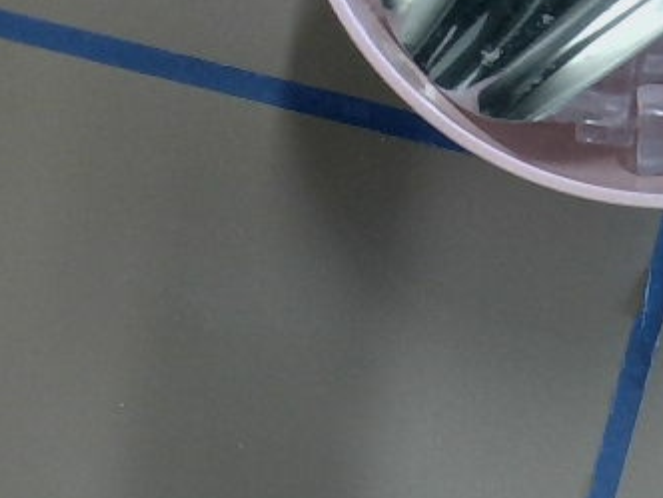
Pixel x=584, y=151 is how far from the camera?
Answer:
0.275m
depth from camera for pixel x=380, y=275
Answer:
0.337m
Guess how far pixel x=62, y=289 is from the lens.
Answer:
0.352m
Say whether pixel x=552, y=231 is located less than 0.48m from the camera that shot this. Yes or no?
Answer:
yes
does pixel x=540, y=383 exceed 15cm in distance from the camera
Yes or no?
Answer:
yes
